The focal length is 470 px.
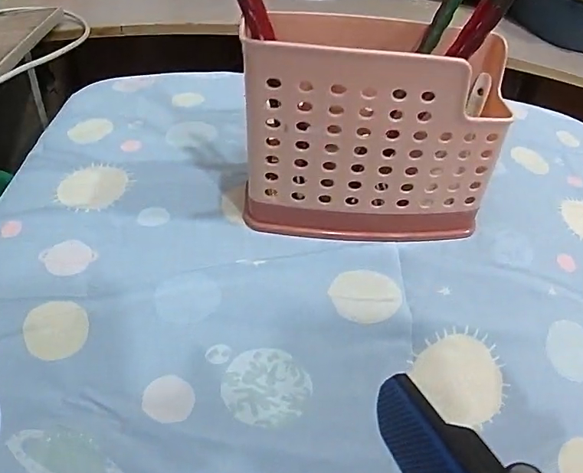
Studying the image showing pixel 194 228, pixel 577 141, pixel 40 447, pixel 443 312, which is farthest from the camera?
pixel 577 141

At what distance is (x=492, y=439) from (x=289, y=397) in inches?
4.98

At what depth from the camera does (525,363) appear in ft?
0.912

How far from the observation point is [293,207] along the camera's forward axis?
0.333 meters

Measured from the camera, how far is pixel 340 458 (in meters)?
0.232

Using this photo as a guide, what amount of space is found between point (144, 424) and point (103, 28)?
1.647 feet

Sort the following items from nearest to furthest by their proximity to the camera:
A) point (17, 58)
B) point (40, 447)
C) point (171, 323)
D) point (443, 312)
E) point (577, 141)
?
point (40, 447) < point (171, 323) < point (443, 312) < point (17, 58) < point (577, 141)

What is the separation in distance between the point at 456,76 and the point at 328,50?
8.0cm

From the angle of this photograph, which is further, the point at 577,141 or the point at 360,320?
the point at 577,141

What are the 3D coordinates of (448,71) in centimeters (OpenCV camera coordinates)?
(9.6, -9.5, 25.5)

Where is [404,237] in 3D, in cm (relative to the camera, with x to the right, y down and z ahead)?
(8.5, 0.1, 34.5)

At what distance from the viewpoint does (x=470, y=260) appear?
1.111ft

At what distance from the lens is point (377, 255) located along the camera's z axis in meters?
0.335

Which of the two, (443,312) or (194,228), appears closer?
(443,312)

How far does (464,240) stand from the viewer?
352 millimetres

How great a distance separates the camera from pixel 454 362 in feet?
0.911

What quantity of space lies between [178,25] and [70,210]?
31.7 centimetres

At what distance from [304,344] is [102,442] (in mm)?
130

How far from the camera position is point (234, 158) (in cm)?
40.4

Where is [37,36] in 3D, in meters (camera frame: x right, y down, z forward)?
(-0.289, -0.244, 0.464)

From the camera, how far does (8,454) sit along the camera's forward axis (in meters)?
0.205

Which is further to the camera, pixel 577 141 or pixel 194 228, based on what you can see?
pixel 577 141

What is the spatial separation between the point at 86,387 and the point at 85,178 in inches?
7.89
